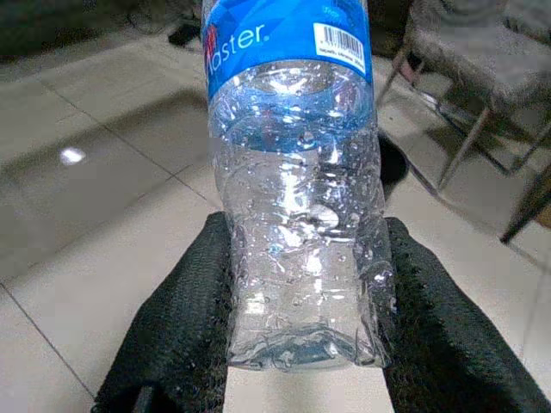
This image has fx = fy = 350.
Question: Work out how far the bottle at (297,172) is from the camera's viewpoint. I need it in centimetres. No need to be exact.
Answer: 8 cm

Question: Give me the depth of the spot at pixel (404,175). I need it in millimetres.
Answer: 858 mm

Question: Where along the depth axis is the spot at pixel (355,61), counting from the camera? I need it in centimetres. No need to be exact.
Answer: 9 cm

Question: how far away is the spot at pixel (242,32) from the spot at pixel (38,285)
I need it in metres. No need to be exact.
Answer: 1.01 m

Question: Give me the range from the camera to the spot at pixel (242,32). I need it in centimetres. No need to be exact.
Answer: 9 cm

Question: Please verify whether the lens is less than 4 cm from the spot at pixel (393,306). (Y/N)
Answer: N

